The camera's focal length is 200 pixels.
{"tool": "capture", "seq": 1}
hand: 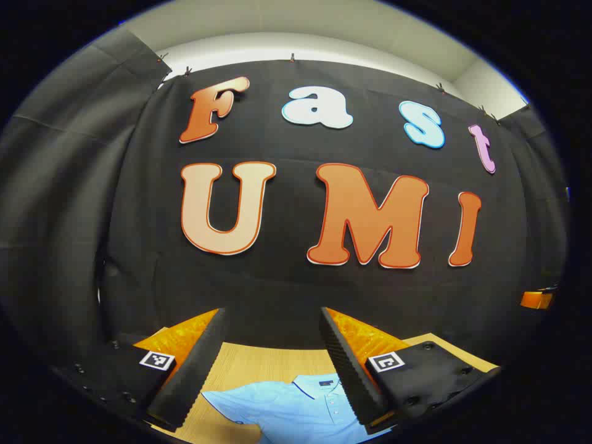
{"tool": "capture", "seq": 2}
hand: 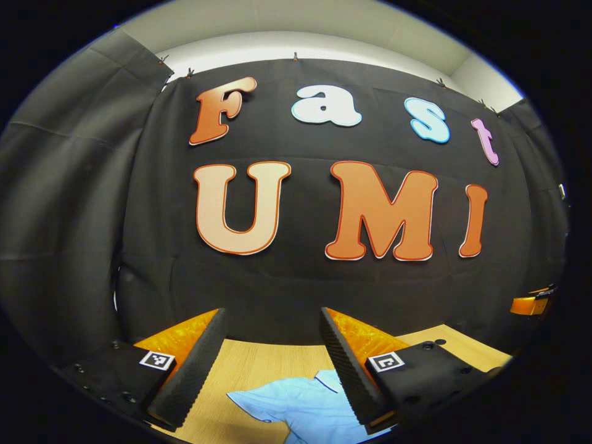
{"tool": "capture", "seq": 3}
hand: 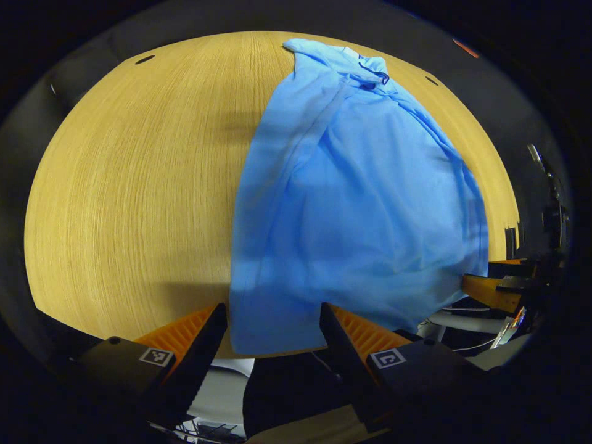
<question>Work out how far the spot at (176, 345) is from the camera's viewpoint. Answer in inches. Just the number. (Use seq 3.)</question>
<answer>2.8</answer>
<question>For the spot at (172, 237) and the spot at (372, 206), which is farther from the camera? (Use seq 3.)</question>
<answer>spot at (372, 206)</answer>
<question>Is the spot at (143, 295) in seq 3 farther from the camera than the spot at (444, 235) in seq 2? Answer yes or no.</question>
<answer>no</answer>
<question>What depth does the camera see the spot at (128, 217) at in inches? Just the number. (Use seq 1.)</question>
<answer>20.0</answer>
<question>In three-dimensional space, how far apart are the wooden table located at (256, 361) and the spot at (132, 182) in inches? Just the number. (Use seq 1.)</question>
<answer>31.8</answer>
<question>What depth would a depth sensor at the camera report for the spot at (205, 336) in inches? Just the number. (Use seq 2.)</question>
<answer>3.7</answer>
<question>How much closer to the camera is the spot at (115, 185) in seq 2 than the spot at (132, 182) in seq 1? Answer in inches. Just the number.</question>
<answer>3.3</answer>
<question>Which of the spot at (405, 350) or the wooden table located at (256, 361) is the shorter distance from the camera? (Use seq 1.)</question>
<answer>spot at (405, 350)</answer>
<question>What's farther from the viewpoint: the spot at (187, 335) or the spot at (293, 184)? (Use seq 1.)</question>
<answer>spot at (293, 184)</answer>
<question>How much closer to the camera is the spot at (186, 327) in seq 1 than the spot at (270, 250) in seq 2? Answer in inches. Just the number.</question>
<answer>18.7</answer>
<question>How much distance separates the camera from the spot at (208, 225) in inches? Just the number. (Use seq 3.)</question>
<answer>6.1</answer>
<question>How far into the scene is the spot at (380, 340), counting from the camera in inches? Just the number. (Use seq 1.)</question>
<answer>3.6</answer>
